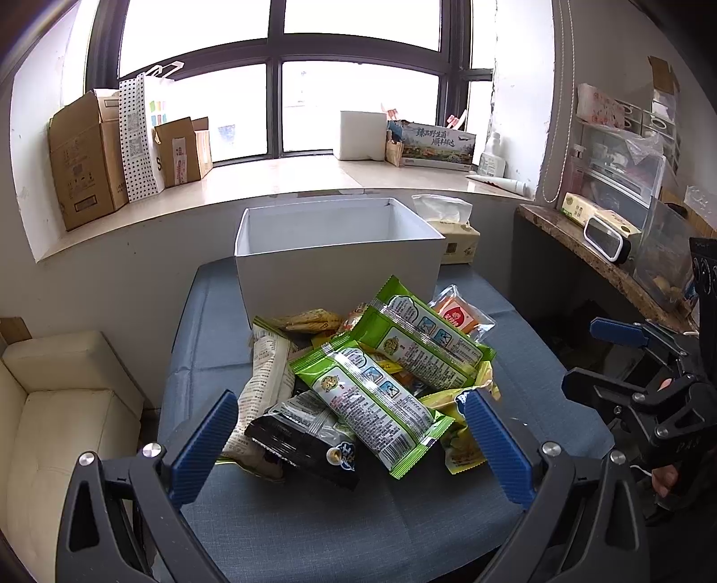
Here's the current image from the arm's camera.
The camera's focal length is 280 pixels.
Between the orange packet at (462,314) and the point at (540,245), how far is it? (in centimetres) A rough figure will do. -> roughly 73 centimetres
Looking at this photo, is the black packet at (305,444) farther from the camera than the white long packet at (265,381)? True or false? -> false
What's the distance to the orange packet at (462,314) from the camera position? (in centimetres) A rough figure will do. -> roughly 32 centimetres
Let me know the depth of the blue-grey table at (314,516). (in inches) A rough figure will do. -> roughly 8 inches
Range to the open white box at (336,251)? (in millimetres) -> roughly 335 millimetres
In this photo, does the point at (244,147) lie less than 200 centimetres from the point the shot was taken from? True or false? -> true
